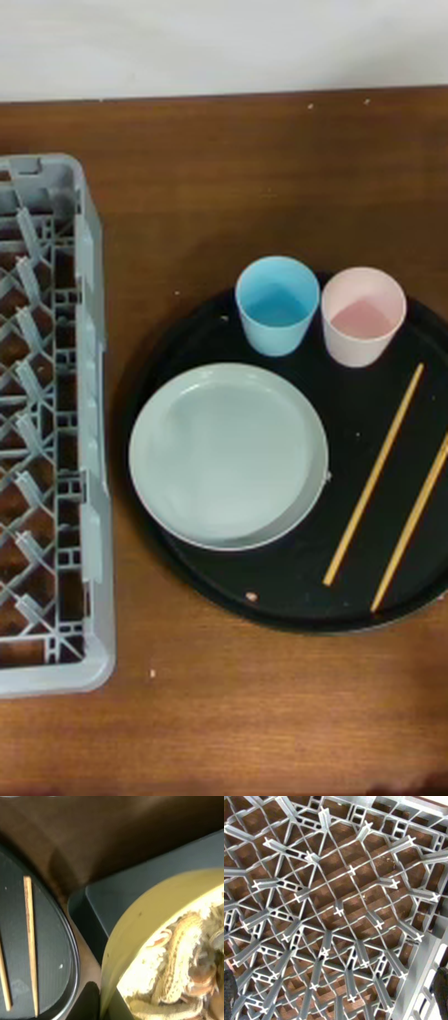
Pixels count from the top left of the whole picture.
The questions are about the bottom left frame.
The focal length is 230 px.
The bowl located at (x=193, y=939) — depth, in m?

0.113 m.

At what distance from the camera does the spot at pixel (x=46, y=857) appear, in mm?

242 mm.

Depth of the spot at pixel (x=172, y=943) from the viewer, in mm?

114 mm.

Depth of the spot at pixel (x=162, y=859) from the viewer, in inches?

9.0 in.

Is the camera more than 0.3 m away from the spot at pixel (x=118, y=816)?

No.

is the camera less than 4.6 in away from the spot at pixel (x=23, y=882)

No.

